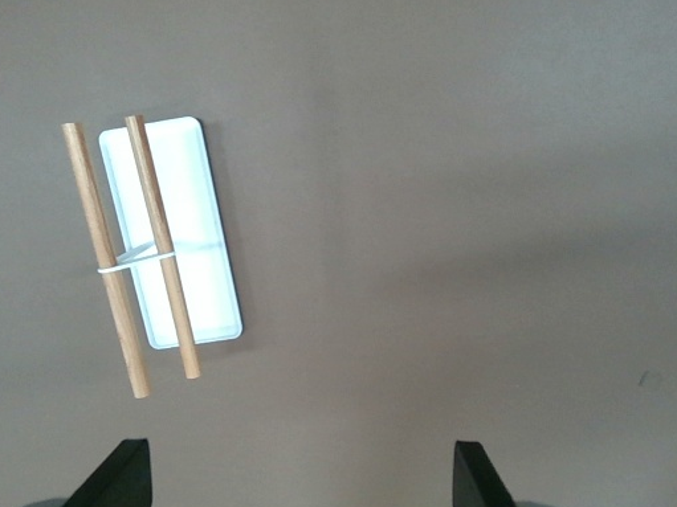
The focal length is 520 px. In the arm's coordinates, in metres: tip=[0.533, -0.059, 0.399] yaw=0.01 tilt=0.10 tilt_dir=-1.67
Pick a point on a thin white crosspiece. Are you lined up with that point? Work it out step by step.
Thin white crosspiece: at (131, 260)
Going straight down, the gripper lands at: (329, 263)
Offset right in the picture ≈ -0.170 m
Offset up in the picture ≈ 0.024 m
Picture right, in the arm's axes = (cos(yaw), sin(yaw)) = (cos(0.01), sin(0.01)) = (1.000, 0.010)
Picture up, in the arm's axes = (-sin(yaw), cos(yaw)) = (-0.010, 1.000)
Move = offset right × picture right + offset up × picture up = -0.170 × (1.000, 0.010) + 0.024 × (-0.010, 1.000) = (-0.170, 0.022) m
Target = tip + move = (0.533, -0.059) + (-0.170, 0.022) = (0.363, -0.037) m
Length of the move = √((-0.170)² + 0.022²) = 0.171 m
Lined up (within 0.02 m)? 0.171 ≥ 0.02, so no
